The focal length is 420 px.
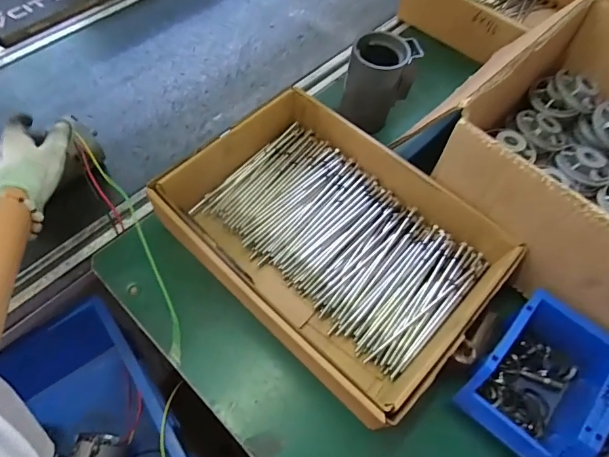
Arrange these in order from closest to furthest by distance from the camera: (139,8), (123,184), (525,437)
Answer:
(525,437), (123,184), (139,8)

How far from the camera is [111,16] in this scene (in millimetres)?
815

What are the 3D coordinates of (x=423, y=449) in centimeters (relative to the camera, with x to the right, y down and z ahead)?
(12.8, 23.9, 46.1)

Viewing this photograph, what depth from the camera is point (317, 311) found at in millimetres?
505

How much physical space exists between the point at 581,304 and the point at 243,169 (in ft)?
1.438

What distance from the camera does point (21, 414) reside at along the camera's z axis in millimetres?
302

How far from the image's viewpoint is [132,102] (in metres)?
0.705

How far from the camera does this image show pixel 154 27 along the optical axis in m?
0.810

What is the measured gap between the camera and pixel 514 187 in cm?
45.8

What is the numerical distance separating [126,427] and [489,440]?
1.767ft

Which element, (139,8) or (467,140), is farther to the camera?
(139,8)

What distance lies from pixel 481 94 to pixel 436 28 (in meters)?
0.378

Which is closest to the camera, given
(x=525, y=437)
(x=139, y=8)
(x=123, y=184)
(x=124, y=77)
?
(x=525, y=437)

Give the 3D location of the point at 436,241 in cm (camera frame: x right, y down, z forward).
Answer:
(16.7, 1.7, 54.0)

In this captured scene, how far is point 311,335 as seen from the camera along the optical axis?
1.625 ft

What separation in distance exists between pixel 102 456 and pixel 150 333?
243 mm

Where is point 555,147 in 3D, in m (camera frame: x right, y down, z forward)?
(0.361, -0.117, 0.625)

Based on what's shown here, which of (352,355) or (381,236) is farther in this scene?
(381,236)

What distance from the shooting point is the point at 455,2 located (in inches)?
29.37

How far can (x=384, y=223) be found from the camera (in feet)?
1.846

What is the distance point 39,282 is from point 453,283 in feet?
1.712

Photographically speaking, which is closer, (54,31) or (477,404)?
(477,404)

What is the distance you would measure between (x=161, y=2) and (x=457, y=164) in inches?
28.30
